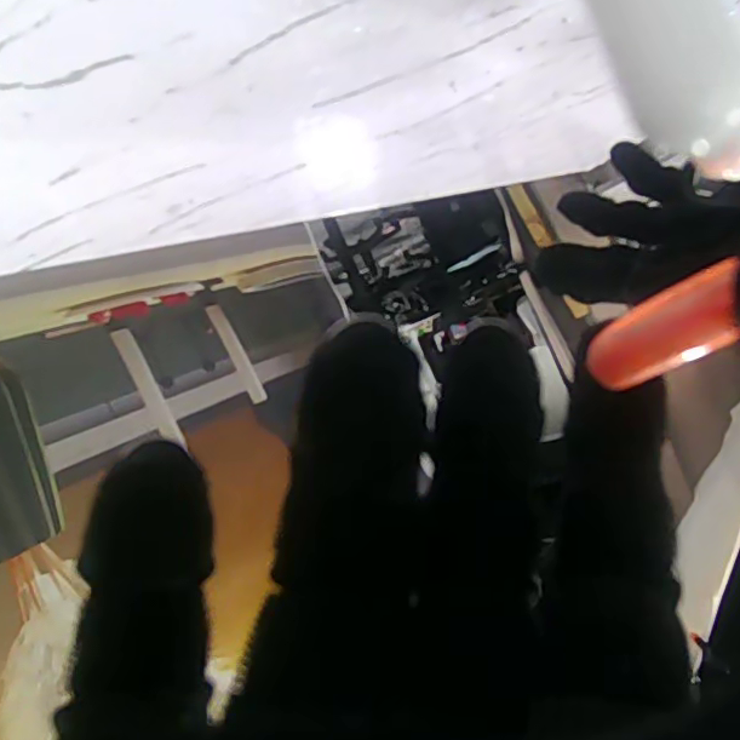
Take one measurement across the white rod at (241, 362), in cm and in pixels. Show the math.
Actual size ≈ 13.2 cm
Endpoints: (210, 303), (262, 401)
Size in pixels = √((262 - 210)² + (401 - 303)²) = 111 px
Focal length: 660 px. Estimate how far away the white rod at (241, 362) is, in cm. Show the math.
Distance = focal length · actual size / size in pixels = 660 · 13.2 / 111 = 78.5 cm
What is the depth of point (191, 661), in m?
0.11
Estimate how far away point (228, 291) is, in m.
0.81
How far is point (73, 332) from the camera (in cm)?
66.3
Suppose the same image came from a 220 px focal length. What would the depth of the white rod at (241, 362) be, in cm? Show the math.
Distance = focal length · actual size / size in pixels = 220 · 13.2 / 111 = 26.2 cm
